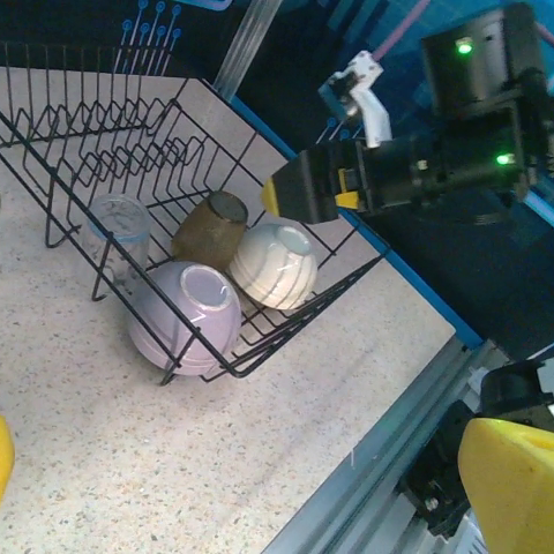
If the gripper wants to line up with the brown cup, which way should it move laterally?
=> Left
Which sideways direction is toward the white bowl at (275, 264) for the gripper, left or right?
=> Right
Is the gripper's fingertip position past the brown cup after moving 30cm forward? (yes/no)
=> No
What direction should the gripper shift laterally to get farther from the lavender bowl at (200, 291)?
=> Right
